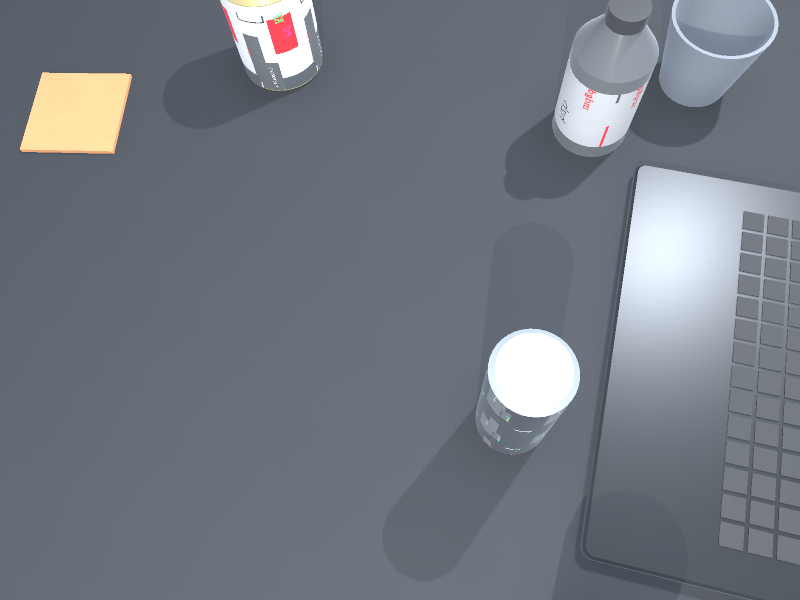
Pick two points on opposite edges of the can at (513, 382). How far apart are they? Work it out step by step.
Real size: about 5.0 cm
Endpoints: (488, 363), (558, 417)
Size in pixels = sqrt((558 - 488)^2 + (417 - 363)^2) = 88 px
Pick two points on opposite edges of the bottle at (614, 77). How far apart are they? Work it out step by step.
Real size: about 6.0 cm
Endpoints: (567, 65), (645, 85)
Size in pixels = sqrt((645 - 567)^2 + (85 - 65)^2) = 81 px
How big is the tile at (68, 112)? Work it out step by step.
Real size: about 8.6 cm
Endpoints: (31, 112), (123, 113)
Size in pixels = sqrt((123 - 31)^2 + (113 - 112)^2) = 92 px
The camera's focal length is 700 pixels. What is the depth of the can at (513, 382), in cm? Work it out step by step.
Depth = focal length * real size / size in pixels = 700 * 5.0 / 88 = 39.8 cm
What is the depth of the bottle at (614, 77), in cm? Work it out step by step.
Depth = focal length * real size / size in pixels = 700 * 6.0 / 81 = 51.9 cm
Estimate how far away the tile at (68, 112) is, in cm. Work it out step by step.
Depth = focal length * real size / size in pixels = 700 * 8.6 / 92 = 65.4 cm
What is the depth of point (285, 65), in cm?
61.6
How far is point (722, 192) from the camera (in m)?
0.578
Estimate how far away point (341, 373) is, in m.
0.547
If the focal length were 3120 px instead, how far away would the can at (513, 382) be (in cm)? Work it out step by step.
Depth = focal length * real size / size in pixels = 3120 * 5.0 / 88 = 177.3 cm
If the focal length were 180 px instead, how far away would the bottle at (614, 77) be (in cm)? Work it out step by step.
Depth = focal length * real size / size in pixels = 180 * 6.0 / 81 = 13.3 cm
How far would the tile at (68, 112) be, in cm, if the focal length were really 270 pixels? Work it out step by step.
Depth = focal length * real size / size in pixels = 270 * 8.6 / 92 = 25.2 cm
